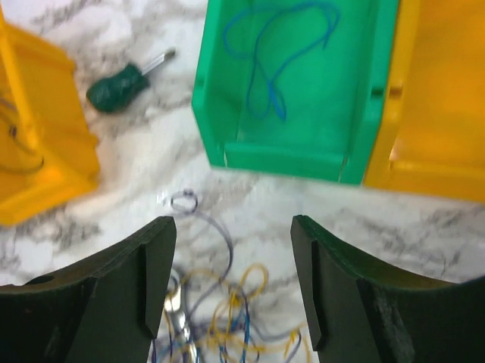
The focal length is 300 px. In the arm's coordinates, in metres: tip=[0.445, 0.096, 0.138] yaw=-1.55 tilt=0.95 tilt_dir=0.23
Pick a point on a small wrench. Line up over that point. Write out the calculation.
Small wrench: at (176, 304)
Where the gripper would land: (276, 211)
Gap right in the image ≈ -0.095 m
Gap up in the image ≈ -0.088 m
Image right, in the arm's axes = (cos(yaw), sin(yaw)) = (cos(-1.55), sin(-1.55)) = (0.021, -1.000)
Image up, in the arm's axes = (-sin(yaw), cos(yaw)) = (1.000, 0.021)
Move = gap right · image right + gap up · image up = -0.095 · (0.021, -1.000) + (-0.088) · (1.000, 0.021) = (-0.090, 0.093) m
New position = tip + move = (0.445, 0.096) + (-0.090, 0.093) = (0.355, 0.189) m
Length of the move = √((-0.090)² + 0.093²) = 0.129 m
Lined up to begin with (within 0.02 m)? 0.129 ≥ 0.02, so no
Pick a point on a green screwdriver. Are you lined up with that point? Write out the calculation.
Green screwdriver: at (111, 94)
Where the gripper would land: (276, 211)
Gap right in the image ≈ -0.150 m
Gap up in the image ≈ 0.112 m
Image right, in the arm's axes = (cos(yaw), sin(yaw)) = (cos(-1.55), sin(-1.55)) = (0.021, -1.000)
Image up, in the arm's axes = (-sin(yaw), cos(yaw)) = (1.000, 0.021)
Move = gap right · image right + gap up · image up = -0.150 · (0.021, -1.000) + 0.112 · (1.000, 0.021) = (0.109, 0.152) m
New position = tip + move = (0.445, 0.096) + (0.109, 0.152) = (0.554, 0.248) m
Length of the move = √(0.109² + 0.152²) = 0.187 m
Lined up (within 0.02 m)? 0.187 ≥ 0.02, so no
